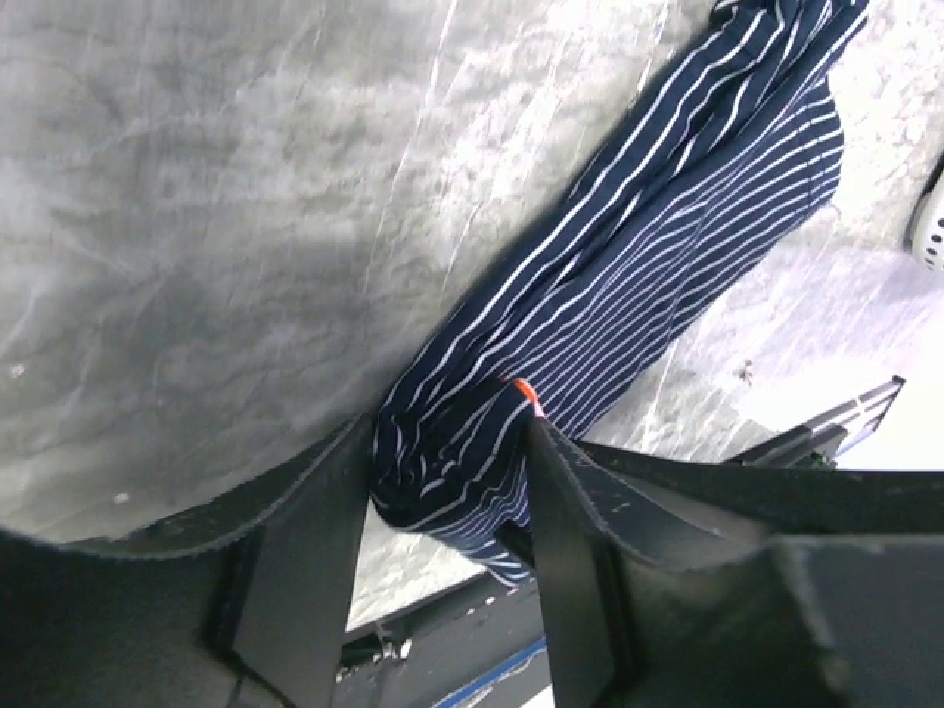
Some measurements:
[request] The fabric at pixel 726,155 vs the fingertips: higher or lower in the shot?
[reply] higher
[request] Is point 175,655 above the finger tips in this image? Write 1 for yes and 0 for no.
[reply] 0
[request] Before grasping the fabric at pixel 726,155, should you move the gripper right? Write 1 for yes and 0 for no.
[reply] 1
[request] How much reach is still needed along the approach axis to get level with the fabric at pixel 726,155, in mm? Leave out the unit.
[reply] 74
